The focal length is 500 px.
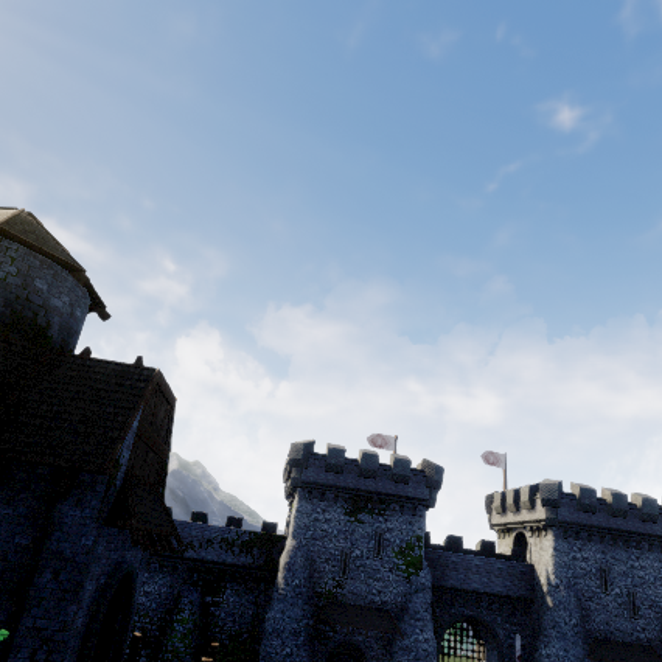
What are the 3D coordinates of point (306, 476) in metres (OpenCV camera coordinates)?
(-1.77, 10.96, 36.09)

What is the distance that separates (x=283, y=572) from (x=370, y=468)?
9572 mm

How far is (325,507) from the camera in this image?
3580 centimetres

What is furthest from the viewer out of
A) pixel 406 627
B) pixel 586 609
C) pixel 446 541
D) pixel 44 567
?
pixel 446 541

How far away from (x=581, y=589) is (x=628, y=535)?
5797 mm

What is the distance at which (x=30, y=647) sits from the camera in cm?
944

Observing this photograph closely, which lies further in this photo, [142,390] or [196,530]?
[196,530]

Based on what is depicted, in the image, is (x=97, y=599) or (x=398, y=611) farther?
(x=398, y=611)

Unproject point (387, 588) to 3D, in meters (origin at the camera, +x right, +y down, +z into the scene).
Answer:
(4.06, 18.48, 34.08)

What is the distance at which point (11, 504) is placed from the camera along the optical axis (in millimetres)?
10666

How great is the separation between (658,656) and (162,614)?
35677 mm

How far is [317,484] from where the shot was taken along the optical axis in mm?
35995

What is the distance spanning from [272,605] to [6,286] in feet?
92.9

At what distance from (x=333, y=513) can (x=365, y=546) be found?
329cm

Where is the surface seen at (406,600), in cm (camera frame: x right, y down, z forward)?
(536, 1926, 3384)

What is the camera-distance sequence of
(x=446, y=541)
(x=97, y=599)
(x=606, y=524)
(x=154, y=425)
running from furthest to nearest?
(x=446, y=541) > (x=606, y=524) > (x=154, y=425) > (x=97, y=599)

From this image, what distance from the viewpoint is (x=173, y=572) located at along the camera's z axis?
35192 millimetres

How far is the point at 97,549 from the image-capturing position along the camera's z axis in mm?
10723

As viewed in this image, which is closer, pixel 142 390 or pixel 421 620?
pixel 142 390

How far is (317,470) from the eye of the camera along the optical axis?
36.4 m

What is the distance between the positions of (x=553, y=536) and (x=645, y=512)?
754 cm

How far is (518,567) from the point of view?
38518 millimetres

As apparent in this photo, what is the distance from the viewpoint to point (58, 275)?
14.8m
